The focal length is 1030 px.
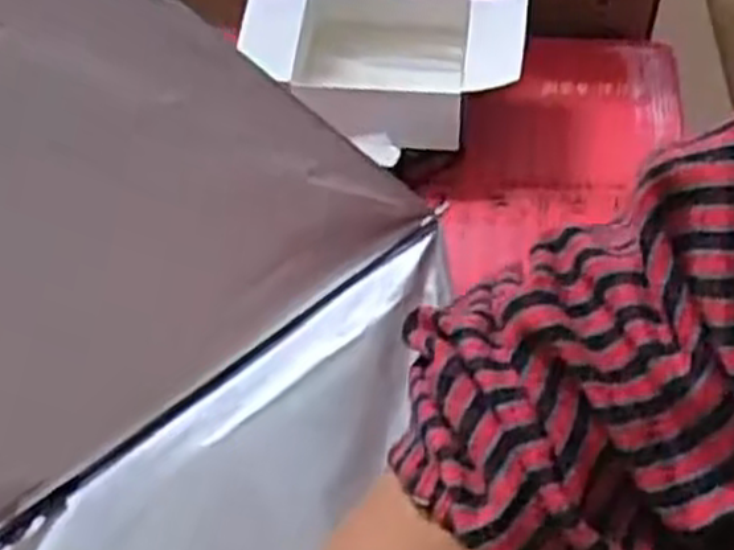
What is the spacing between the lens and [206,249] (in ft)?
1.310

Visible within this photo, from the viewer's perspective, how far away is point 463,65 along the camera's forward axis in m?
0.803

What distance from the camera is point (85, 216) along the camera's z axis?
1.269ft

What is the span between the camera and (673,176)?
10.96 inches

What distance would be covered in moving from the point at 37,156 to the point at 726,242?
0.795 feet

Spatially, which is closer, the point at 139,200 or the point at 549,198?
the point at 139,200

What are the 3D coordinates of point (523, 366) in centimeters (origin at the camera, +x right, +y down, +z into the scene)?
(4.6, 2.6, 29.9)

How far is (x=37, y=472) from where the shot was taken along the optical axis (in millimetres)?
402

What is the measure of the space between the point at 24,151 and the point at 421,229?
0.150m

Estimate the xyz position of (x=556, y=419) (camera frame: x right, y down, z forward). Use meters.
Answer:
(0.055, 0.041, 0.298)

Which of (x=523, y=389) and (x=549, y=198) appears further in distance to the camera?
(x=549, y=198)

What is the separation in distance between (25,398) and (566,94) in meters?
0.543

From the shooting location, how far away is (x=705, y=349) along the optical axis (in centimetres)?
27.6

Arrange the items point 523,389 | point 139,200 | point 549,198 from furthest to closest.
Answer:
point 549,198, point 139,200, point 523,389

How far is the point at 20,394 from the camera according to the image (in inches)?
15.62

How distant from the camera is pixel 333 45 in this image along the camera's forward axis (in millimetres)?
787

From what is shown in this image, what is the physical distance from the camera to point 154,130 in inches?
14.93

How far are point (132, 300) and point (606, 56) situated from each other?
0.555 m

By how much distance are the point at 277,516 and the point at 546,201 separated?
422mm

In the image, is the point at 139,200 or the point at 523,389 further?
the point at 139,200

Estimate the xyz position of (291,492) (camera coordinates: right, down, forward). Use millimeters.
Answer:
(-28, 83, 408)

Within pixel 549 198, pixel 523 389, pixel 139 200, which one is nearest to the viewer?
pixel 523 389

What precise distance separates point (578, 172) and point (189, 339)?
44.8 cm
